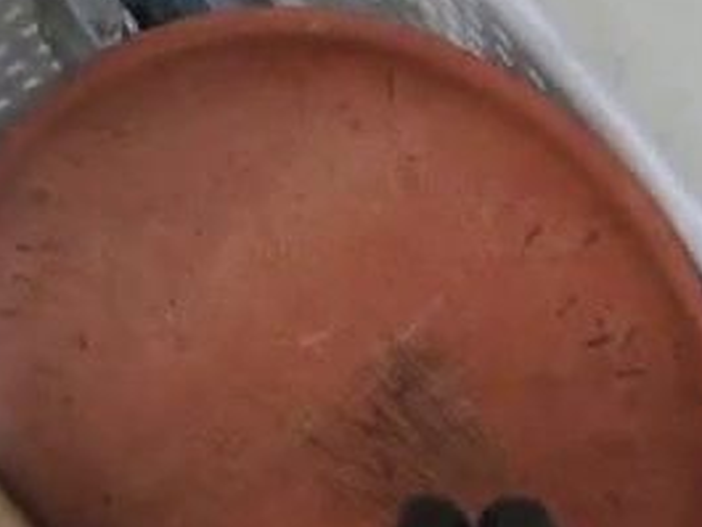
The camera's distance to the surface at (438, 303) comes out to nine inches.
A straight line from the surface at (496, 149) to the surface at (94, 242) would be three inches long.
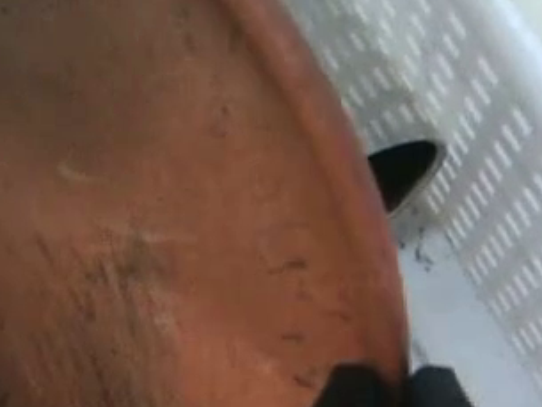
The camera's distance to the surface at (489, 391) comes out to eight inches.
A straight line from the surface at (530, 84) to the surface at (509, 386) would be three inches long.
